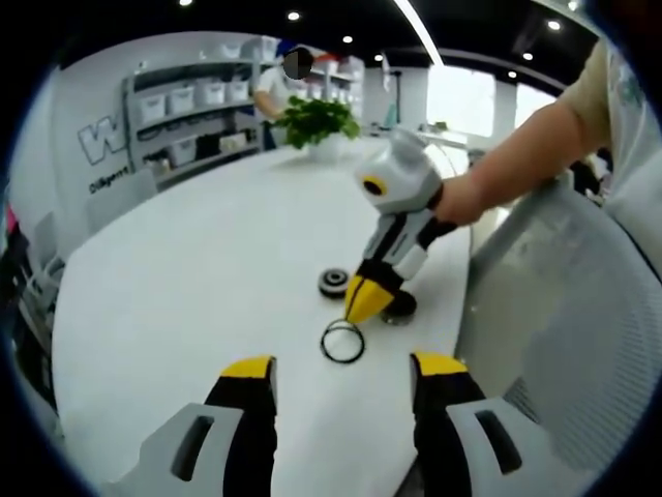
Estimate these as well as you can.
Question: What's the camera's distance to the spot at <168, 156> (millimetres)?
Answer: 1639 millimetres, roughly.

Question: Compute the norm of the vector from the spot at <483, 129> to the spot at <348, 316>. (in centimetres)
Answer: I'd say 567.7 centimetres.

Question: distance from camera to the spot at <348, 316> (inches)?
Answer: Roughly 8.4 inches.

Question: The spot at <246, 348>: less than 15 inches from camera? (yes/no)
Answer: yes

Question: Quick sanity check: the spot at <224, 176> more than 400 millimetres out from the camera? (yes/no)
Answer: yes

